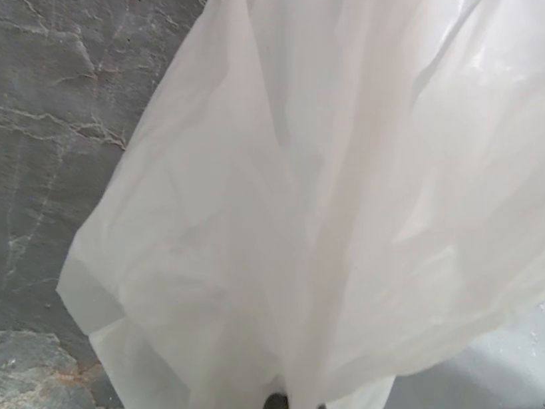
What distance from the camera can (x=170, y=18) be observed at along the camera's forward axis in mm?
156

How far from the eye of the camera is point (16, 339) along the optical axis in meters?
0.14

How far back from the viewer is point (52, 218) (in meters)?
0.14

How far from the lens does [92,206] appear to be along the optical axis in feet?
0.48

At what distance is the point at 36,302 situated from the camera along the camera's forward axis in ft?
0.46

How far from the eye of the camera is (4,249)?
14.0 centimetres

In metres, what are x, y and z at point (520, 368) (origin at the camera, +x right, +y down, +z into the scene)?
(0.092, 0.056, 0.164)

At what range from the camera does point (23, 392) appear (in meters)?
0.14

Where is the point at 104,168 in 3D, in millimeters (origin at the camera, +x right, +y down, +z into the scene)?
(-54, -11, 148)

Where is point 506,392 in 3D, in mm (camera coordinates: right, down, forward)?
(86, 64, 164)

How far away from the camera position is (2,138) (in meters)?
0.14

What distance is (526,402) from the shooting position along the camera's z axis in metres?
0.17
